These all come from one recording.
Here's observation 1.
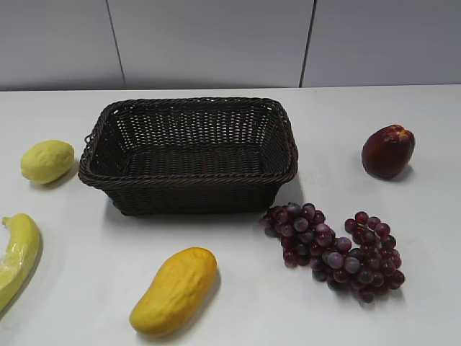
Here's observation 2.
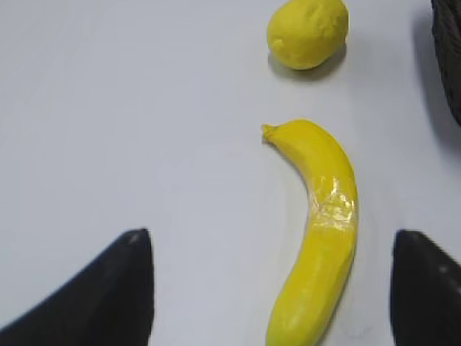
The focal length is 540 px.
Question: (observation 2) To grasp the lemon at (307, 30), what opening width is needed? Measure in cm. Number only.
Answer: 7.4

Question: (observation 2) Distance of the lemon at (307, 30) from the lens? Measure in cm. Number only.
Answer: 43.9

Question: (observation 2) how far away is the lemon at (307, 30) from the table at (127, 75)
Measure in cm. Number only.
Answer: 16.1

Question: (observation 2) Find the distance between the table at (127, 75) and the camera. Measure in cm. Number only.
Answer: 47.4

